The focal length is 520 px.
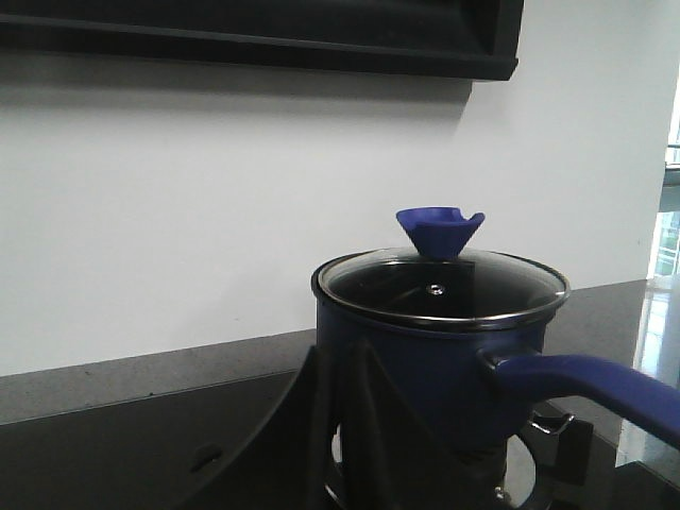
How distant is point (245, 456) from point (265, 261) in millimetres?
554

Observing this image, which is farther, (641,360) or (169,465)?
(641,360)

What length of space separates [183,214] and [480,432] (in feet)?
1.264

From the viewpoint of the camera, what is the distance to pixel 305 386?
8.9cm

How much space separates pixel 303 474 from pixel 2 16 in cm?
49.2

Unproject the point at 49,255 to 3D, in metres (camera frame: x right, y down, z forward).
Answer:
(-0.293, 0.022, 0.532)

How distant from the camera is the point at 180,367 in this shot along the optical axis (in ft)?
1.817

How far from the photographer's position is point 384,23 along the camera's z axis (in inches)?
22.10

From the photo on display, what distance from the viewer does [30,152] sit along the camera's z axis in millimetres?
505

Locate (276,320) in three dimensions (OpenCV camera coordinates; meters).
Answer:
(-0.078, 0.106, 0.639)

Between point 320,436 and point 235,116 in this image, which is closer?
point 320,436

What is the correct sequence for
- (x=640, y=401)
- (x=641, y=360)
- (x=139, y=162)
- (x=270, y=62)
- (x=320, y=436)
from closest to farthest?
1. (x=320, y=436)
2. (x=640, y=401)
3. (x=270, y=62)
4. (x=139, y=162)
5. (x=641, y=360)

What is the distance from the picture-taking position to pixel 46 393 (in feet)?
1.628

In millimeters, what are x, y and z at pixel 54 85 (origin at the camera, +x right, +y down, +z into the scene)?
(-269, -140, 498)

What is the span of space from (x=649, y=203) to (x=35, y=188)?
868 millimetres

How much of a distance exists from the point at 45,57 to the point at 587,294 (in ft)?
2.485

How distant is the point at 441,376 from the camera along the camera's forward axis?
298 mm

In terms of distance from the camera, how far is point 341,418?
0.097 metres

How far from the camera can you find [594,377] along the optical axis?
24.0 centimetres

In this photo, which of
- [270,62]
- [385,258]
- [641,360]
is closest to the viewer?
[385,258]

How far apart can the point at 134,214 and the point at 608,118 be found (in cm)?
66.4

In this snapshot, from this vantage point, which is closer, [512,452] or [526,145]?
[512,452]

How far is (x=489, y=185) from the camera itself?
0.718 meters
